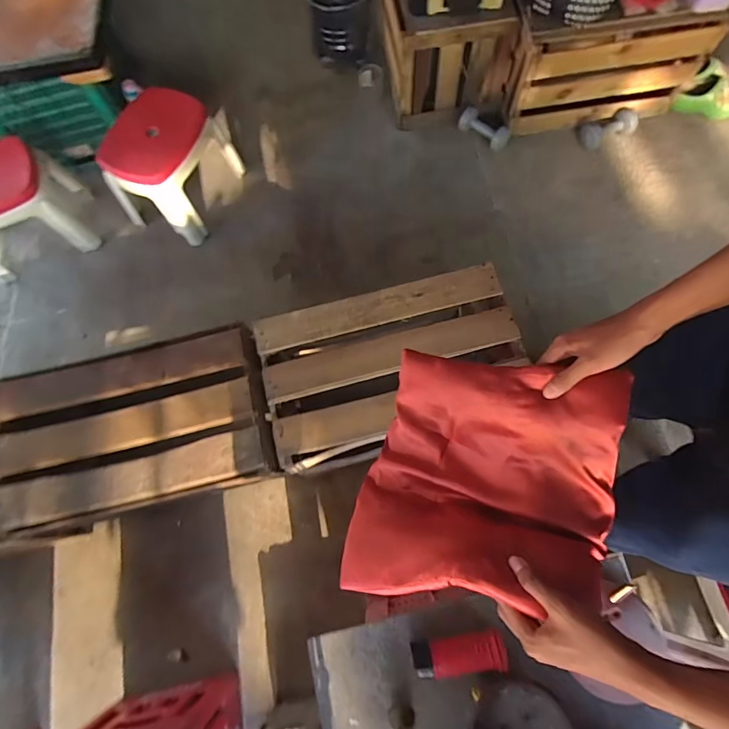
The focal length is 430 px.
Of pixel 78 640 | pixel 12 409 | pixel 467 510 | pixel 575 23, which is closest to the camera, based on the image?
pixel 467 510

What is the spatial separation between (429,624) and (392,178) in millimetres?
1408

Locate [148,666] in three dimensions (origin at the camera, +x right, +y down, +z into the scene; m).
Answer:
(-0.569, 0.796, 1.128)

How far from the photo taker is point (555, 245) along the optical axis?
1515mm

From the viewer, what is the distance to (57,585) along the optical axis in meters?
1.184

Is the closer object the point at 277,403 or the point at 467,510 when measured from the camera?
the point at 467,510

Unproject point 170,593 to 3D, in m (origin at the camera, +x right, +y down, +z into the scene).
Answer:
(-0.542, 0.640, 1.194)

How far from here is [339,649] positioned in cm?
77.2

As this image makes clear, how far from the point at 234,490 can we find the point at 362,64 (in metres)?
1.611

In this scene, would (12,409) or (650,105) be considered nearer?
(12,409)

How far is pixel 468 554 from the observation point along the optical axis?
45.4 cm

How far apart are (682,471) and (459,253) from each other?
112.0 centimetres

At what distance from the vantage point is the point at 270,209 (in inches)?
59.87

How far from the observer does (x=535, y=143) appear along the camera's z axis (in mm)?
1586

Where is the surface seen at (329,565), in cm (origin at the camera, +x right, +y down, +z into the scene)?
(-9.6, 54.6, 116.0)

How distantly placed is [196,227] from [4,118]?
2.062ft

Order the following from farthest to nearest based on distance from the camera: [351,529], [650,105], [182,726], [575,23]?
1. [650,105]
2. [575,23]
3. [182,726]
4. [351,529]

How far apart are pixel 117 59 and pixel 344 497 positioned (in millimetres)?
1817

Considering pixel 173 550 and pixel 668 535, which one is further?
pixel 173 550

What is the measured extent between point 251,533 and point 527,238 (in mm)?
1334

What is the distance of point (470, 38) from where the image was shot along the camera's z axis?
136.5 cm

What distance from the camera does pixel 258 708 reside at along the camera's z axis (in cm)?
110.3

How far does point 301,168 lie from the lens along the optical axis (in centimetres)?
156.4
